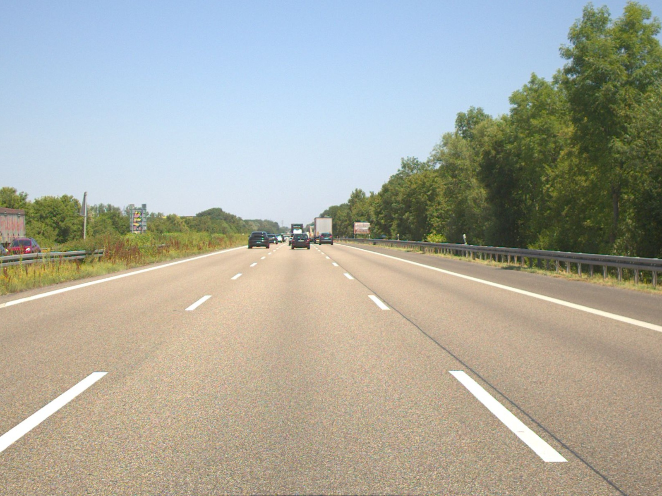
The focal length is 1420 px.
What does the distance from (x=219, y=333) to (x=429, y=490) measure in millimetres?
12408

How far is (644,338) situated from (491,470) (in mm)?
11283

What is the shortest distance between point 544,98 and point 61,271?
36.1 m

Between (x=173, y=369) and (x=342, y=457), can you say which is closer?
(x=342, y=457)

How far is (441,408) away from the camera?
1210 cm

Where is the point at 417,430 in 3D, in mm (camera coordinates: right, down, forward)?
(653, 1370, 10727)

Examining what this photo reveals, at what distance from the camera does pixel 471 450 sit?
9.83 metres

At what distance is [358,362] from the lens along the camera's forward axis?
16065 millimetres

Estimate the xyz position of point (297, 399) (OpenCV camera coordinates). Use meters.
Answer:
(-0.30, 1.35, 12.69)

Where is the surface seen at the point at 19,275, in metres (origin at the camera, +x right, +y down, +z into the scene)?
(-7.73, 0.69, 35.06)

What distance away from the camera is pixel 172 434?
1047 cm

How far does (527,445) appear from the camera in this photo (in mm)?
10031

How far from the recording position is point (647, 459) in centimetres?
939

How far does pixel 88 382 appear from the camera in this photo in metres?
13.9

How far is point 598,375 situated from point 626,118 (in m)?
38.0

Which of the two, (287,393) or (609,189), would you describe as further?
(609,189)

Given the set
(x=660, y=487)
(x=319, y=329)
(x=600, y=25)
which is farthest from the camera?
(x=600, y=25)

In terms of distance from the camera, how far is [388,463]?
30.3 feet

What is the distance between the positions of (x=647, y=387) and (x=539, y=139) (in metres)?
58.4

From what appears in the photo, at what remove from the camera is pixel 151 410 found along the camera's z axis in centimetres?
1182

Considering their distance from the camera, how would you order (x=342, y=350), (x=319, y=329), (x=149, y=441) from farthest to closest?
1. (x=319, y=329)
2. (x=342, y=350)
3. (x=149, y=441)

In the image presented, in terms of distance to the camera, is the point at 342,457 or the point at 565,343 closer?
the point at 342,457

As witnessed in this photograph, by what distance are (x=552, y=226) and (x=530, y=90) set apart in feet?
23.3
